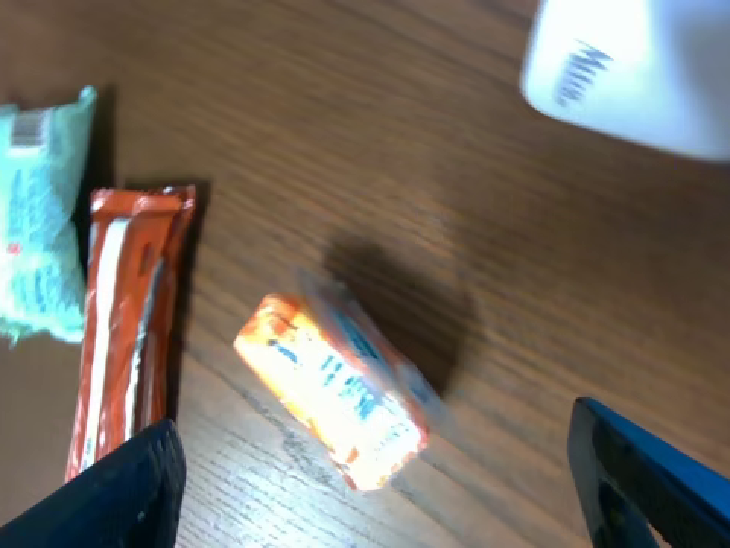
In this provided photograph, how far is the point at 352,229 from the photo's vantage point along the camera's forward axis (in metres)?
0.220

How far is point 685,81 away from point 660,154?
0.048 m

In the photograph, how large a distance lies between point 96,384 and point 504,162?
7.95 inches

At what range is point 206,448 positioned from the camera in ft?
0.738

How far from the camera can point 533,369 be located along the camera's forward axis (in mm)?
200

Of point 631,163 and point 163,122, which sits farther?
point 163,122

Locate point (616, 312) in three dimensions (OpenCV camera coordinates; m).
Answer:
(0.100, 0.015, 0.195)

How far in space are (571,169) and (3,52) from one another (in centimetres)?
30.4

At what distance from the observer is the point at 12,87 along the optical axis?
26.6cm

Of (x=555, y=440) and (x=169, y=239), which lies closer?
(x=555, y=440)

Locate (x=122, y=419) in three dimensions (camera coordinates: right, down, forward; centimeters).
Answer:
(-10.4, 6.2, 21.1)

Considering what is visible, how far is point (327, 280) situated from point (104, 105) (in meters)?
0.152

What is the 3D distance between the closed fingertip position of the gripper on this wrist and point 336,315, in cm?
8.7

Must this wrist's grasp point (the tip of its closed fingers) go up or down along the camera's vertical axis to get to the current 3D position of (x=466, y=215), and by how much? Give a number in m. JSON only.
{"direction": "up", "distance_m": 0.059}

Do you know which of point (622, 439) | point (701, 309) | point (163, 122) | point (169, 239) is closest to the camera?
point (622, 439)

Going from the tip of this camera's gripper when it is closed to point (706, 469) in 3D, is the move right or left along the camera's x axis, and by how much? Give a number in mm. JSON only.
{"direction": "right", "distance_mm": 47}

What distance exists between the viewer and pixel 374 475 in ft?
0.499

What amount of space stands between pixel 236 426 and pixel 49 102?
0.198 metres

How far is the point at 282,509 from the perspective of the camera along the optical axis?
0.708ft

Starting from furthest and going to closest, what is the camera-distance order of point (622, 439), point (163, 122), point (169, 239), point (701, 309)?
point (163, 122), point (169, 239), point (701, 309), point (622, 439)

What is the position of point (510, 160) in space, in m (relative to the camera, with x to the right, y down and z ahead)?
(0.062, -0.048, 0.209)

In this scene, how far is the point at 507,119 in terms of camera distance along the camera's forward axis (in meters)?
0.211

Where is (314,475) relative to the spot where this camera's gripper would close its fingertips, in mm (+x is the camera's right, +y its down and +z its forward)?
(-21, 53, 119)

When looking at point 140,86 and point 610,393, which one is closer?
point 610,393

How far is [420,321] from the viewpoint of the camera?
211 mm

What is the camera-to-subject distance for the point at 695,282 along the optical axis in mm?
191

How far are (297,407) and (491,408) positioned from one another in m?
0.084
